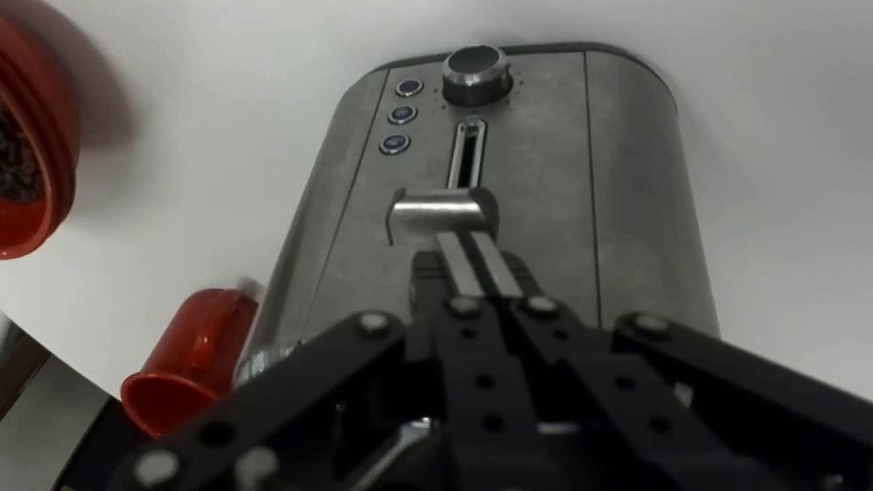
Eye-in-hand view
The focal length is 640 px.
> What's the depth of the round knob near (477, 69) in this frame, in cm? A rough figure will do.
25
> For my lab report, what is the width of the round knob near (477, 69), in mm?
25
